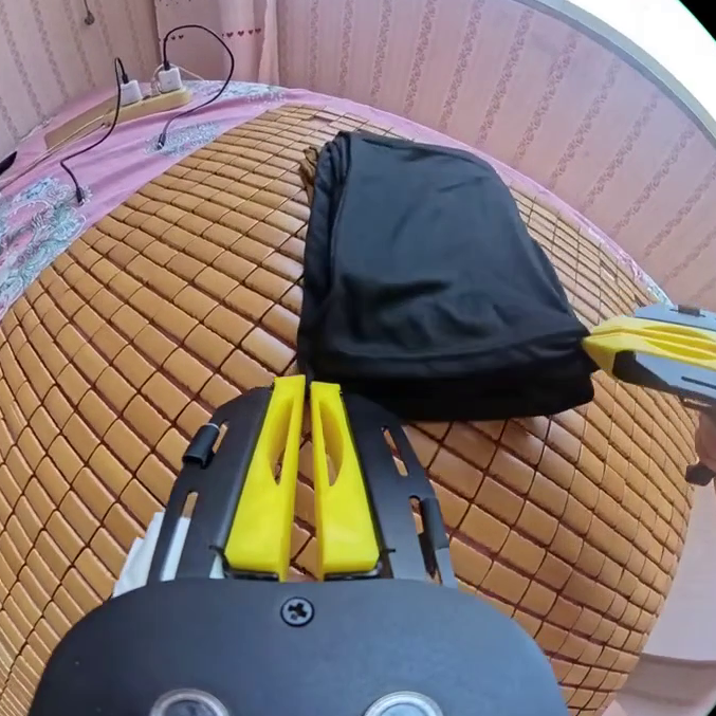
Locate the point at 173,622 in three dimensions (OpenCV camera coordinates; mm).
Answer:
(-31, 47, 33)

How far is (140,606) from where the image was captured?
33mm

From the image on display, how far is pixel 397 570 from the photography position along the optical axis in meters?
0.055

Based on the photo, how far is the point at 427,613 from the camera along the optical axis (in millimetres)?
43

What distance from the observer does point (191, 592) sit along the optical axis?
0.127 feet

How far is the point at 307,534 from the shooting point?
0.149 metres

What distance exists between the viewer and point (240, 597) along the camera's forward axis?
41mm

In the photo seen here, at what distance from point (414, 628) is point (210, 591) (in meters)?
0.039

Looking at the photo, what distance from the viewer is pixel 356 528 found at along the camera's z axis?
64 mm

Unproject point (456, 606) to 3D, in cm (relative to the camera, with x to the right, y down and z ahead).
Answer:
(2.1, 4.7, 4.4)

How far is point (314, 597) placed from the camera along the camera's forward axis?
44mm

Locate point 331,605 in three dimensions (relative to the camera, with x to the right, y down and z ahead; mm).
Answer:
(-3, 45, 42)

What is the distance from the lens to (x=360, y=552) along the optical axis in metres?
0.058
